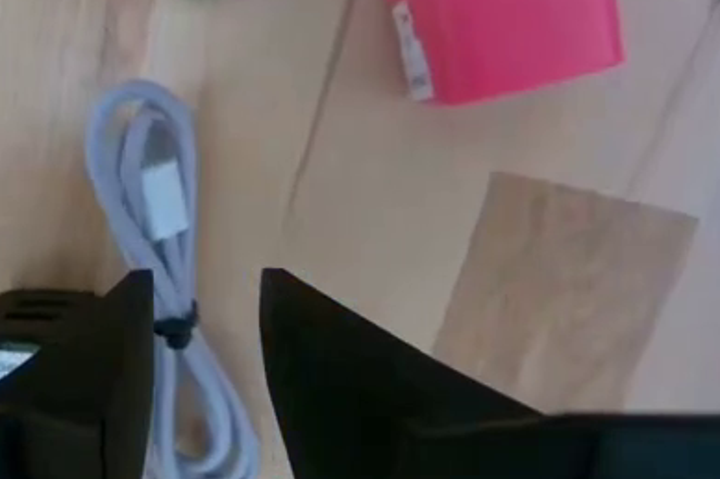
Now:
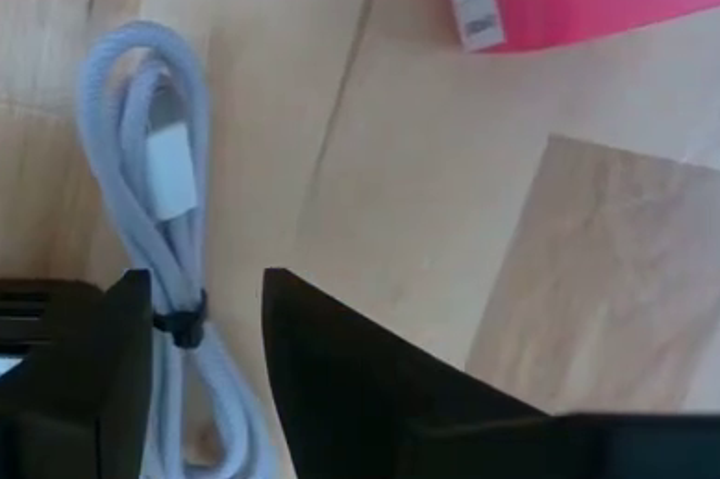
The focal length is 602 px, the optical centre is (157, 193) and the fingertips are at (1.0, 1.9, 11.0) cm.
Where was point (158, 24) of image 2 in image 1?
[153, 82]
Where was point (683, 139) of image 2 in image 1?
[609, 177]
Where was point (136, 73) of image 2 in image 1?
[134, 119]
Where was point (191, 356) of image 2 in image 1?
[182, 356]
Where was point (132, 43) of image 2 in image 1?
[131, 97]
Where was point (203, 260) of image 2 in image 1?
[194, 274]
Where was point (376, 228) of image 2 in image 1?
[345, 249]
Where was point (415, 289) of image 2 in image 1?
[382, 302]
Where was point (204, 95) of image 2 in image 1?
[192, 137]
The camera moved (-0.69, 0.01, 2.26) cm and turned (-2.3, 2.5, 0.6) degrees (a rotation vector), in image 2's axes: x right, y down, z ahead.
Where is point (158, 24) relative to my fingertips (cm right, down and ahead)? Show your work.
In image 1: (153, 82)
Lens distortion: small
With the camera's turn undone = (153, 82) rotated by (2.3, -2.5, -0.6) degrees = (125, 57)
Parallax in x = 125 - 158 = -33 px
Pixels from centre = 125 - 157 = -32 px
Depth = (focal length * move right - pixels from centre * move ahead) / parallax = (602 * (-0.69) - (-32) * 2.26) / (-33) = (-415.38 - (-72.32)) / (-33) = -343.06 / (-33) = 10.4 cm
Right of the camera = (x - centre x) * depth / focal length = (158 - 157) * 10.4 / 602 = 0.0 cm
Down from the camera = (y - centre y) * depth / focal length = (24 - 193) * 10.4 / 602 = -2.9 cm
Offset = (right, down, depth) - fingertips = (0.0, -2.9, 10.4) - (1.0, 1.9, 11.0) = (-1.0, -4.8, -0.6) cm
Would closing now pinch that exact spot? no
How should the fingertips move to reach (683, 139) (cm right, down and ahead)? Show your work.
In image 1: (609, 177)
Lens distortion: small
With the camera's turn undone = (609, 177) rotated by (2.3, -2.5, -0.6) degrees = (570, 149)
Parallax in x = 570 - 683 = -113 px
Pixels from centre = 570 - 157 = 413 px
Depth = (focal length * move right - pixels from centre * move ahead) / parallax = (602 * (-0.69) - 413 * 2.26) / (-113) = (-415.38 - 933.38) / (-113) = -1348.76 / (-113) = 11.9 cm
Right of the camera ≈ 10.6 cm
Down from the camera ≈ -1.1 cm
Offset = (right, down, depth) - fingertips = (10.6, -1.1, 11.9) - (1.0, 1.9, 11.0) = (9.6, -3.0, 0.9) cm
Would closing now pinch that exact spot? no
